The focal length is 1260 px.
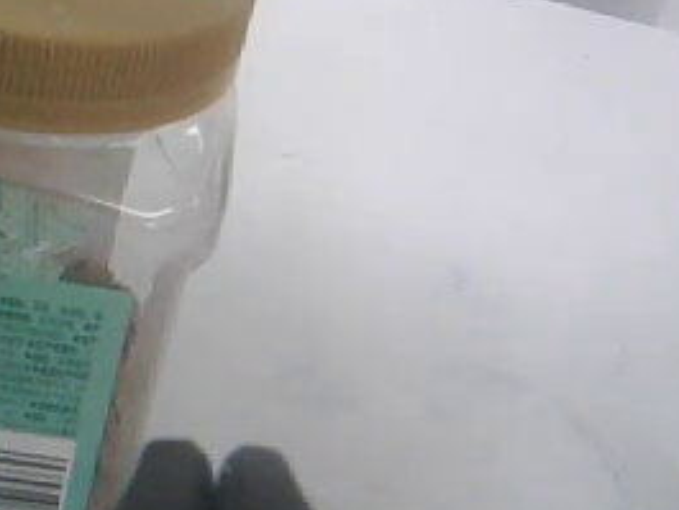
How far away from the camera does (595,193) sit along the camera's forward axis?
54.6cm

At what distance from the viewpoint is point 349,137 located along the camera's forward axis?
53.9cm

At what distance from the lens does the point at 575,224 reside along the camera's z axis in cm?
52.2

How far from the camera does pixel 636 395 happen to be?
436 millimetres

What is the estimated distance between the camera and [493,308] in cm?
45.9

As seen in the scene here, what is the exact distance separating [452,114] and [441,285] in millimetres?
139

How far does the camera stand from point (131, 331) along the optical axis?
0.246 m

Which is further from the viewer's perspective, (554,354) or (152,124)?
(554,354)

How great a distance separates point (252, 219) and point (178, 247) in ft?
0.740

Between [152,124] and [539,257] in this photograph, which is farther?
[539,257]

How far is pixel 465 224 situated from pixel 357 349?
102 mm

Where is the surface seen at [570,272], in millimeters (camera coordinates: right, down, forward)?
(87, 6, 490)

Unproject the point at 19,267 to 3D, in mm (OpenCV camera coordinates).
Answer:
(-60, 3, 234)

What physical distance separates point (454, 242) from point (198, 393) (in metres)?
0.144

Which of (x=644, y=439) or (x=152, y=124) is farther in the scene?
(x=644, y=439)

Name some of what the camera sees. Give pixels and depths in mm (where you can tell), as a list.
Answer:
- gold-lidded clear jar (6, 203)
- white table (554, 283): 482 mm

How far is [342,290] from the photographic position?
17.54 inches

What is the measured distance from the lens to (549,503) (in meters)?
0.382
